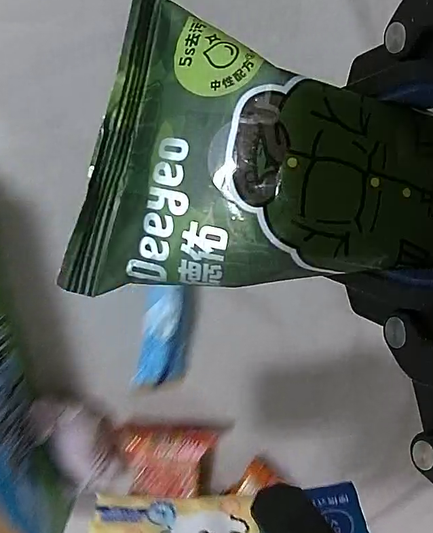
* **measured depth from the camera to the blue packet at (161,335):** 0.169m
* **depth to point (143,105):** 0.071m
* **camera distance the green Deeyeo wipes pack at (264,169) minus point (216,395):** -0.106m
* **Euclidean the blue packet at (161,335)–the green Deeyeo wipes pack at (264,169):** 0.111m
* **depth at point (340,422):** 0.181m
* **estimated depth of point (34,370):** 0.185m
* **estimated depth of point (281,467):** 0.194m
